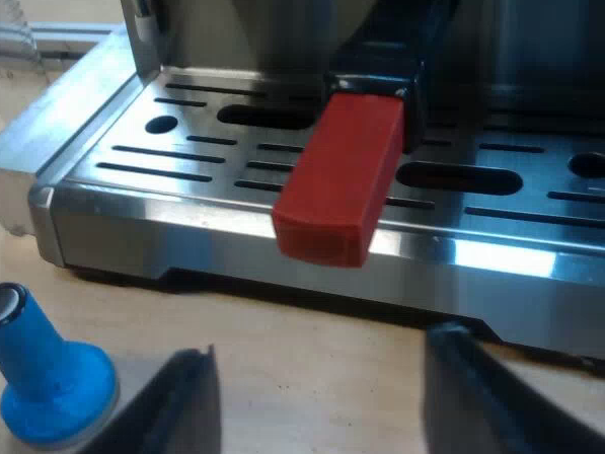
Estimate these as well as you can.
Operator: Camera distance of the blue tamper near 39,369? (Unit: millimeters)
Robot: Estimated at 254 mm.
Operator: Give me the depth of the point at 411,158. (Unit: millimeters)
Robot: That's 297 mm.
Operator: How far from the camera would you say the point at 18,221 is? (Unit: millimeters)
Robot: The depth is 374 mm.
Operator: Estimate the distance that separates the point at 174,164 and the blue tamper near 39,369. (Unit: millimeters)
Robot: That's roughly 118 mm.
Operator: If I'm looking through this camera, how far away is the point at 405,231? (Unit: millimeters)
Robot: Roughly 263 mm from the viewpoint.
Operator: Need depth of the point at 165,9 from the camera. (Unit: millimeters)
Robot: Estimated at 368 mm.
